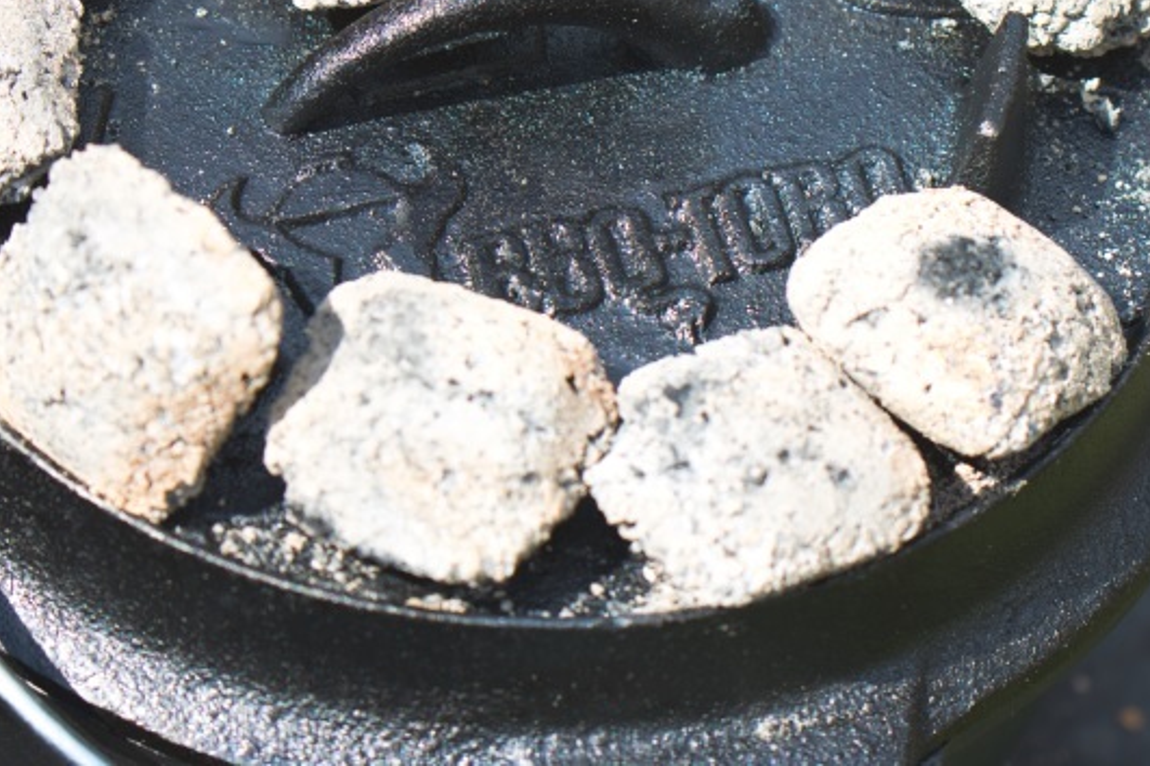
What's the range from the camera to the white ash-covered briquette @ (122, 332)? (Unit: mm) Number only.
465
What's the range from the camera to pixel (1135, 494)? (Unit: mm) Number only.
533
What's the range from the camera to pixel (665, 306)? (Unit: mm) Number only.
509
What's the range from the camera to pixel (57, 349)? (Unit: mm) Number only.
469
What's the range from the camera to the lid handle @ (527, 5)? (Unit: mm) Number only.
505
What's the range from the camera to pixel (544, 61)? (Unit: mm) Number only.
536
